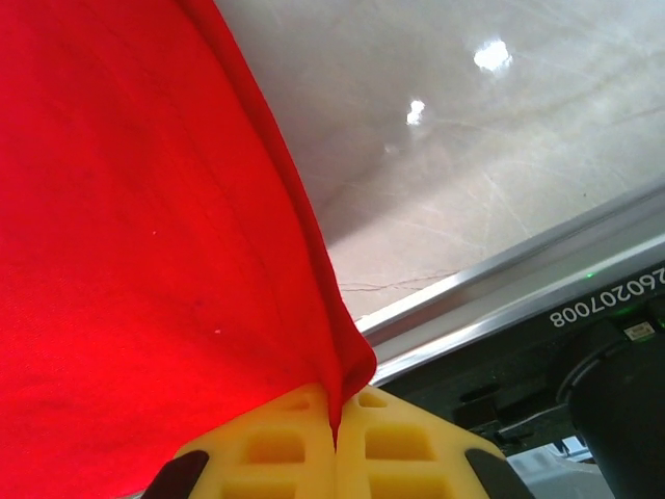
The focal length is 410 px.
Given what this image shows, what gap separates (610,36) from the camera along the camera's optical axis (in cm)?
8.8

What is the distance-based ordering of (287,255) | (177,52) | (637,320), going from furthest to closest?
1. (637,320)
2. (287,255)
3. (177,52)

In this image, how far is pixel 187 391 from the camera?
13.9cm

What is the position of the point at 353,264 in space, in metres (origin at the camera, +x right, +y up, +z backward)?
(0.008, -0.004, -0.125)

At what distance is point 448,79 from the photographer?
9.3 centimetres

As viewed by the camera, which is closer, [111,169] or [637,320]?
[111,169]

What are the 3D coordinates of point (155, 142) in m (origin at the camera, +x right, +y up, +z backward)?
(-0.041, 0.025, -0.096)

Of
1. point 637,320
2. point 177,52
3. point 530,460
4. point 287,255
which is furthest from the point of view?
point 530,460

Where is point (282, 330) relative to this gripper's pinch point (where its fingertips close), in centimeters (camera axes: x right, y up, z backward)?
(-1.5, 1.2, -2.8)

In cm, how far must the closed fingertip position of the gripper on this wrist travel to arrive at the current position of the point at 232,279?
4.5

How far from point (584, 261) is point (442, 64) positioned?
0.08m

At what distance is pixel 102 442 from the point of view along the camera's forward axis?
0.503 feet

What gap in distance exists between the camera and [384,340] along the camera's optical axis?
0.15 m

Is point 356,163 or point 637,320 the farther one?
point 637,320

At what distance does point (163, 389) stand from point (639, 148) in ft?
0.52

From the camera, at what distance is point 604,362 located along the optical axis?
127 mm

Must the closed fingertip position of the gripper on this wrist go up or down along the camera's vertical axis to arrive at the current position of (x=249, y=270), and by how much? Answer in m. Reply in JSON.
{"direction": "up", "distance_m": 0.030}

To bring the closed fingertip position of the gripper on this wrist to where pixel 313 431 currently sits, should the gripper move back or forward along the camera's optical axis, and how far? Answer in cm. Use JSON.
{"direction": "back", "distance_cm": 2.4}

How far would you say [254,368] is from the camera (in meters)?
0.13

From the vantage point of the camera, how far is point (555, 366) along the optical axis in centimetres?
14.1

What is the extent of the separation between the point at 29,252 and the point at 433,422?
112 mm

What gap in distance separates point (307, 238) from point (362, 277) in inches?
1.32

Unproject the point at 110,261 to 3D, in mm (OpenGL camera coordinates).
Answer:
(-61, -3, -114)

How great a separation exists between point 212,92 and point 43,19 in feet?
0.12

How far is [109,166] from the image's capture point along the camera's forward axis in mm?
99

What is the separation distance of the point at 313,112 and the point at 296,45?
15 millimetres
